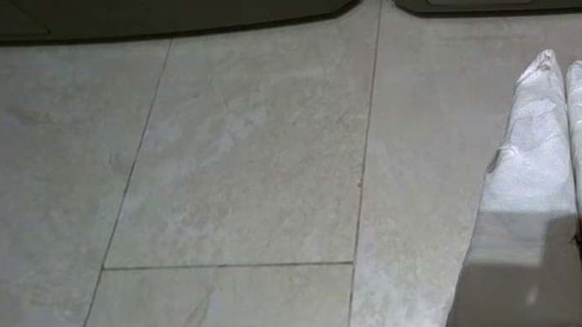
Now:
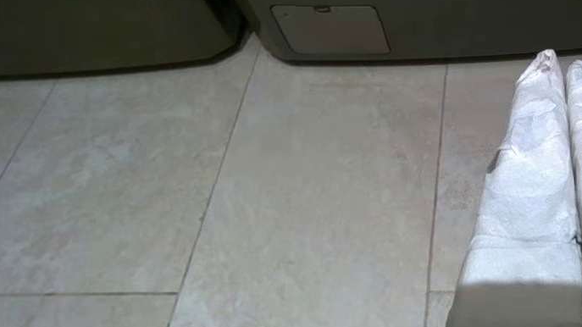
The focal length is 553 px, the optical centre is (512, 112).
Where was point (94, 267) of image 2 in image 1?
[260, 238]
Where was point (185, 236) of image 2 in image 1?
[348, 204]
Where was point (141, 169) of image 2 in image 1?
[285, 134]
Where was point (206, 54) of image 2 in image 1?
[330, 8]
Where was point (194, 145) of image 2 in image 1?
[335, 107]
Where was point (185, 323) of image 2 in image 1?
[368, 292]
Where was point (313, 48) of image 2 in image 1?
out of view
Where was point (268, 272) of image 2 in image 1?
[443, 238]
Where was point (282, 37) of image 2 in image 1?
out of view
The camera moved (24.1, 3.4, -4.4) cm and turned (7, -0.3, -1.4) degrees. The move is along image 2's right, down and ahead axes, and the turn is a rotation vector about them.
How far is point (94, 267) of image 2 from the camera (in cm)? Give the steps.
Match in image 1: (260, 238)
Lens distortion: small
With the camera's turn undone = (260, 238) rotated by (-7, 0.3, 1.4) degrees = (251, 305)
Disparity in x = 251 - 94 = 157 px
Pixels from centre = 251 - 512 = -261 px
Depth = (focal length * move right - pixels from centre * move ahead) / disparity = (553 * 24.1 - (-261) * (-4.4)) / 157 = (13327.3 - 1148.4) / 157 = 12178.9 / 157 = 77.6 cm
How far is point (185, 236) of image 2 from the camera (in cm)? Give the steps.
Match in image 1: (348, 204)
Lens distortion: small
With the camera's turn undone = (348, 204) rotated by (-7, 0.3, 1.4) degrees = (344, 271)
Disparity in x = 344 - 185 = 159 px
Pixels from centre = 344 - 512 = -168 px
Depth = (focal length * move right - pixels from centre * move ahead) / disparity = (553 * 24.1 - (-168) * (-4.4)) / 159 = (13327.3 - 739.2) / 159 = 12588.1 / 159 = 79.2 cm
